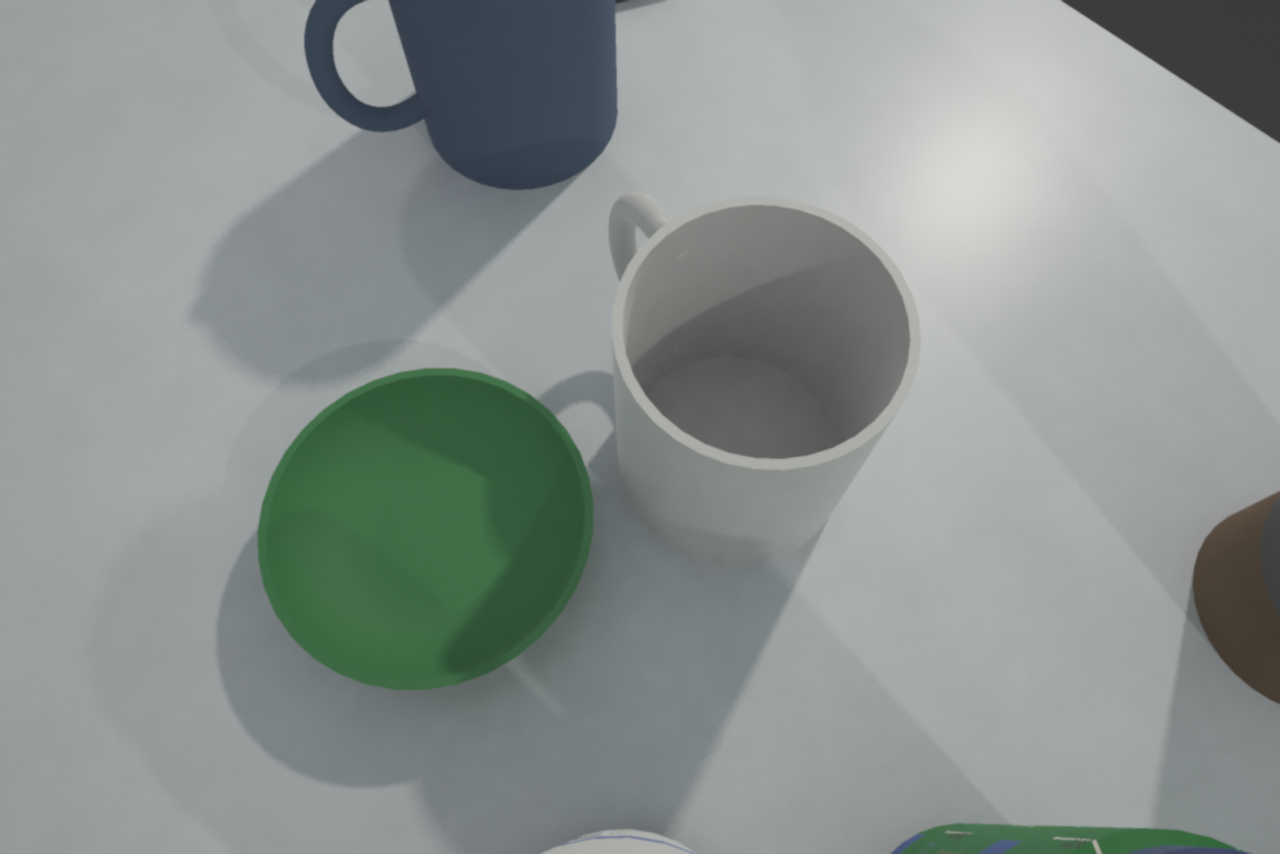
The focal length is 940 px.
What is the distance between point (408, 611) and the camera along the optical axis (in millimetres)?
330

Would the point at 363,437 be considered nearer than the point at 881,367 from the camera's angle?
No

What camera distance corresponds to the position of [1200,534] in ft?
1.137

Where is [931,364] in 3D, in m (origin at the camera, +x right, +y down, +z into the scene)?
(0.116, -0.025, 0.373)

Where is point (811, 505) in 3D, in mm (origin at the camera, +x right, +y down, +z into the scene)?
(52, 24, 285)

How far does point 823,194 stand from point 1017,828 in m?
0.261

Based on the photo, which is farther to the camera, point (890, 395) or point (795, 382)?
point (795, 382)

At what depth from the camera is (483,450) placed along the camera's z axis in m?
0.351

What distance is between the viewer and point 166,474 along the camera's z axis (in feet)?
1.159

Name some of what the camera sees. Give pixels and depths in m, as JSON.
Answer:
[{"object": "mug", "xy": [491, 83], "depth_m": 0.345}]

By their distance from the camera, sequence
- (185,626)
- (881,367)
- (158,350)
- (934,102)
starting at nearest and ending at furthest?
1. (881,367)
2. (185,626)
3. (158,350)
4. (934,102)

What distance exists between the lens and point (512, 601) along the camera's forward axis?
329 mm

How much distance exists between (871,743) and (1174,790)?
0.331 feet

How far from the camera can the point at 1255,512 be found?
31.9 cm

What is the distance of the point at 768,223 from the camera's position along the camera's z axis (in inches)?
11.23

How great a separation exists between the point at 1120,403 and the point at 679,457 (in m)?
0.208

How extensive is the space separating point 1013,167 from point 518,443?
9.76 inches

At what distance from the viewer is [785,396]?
1.189ft
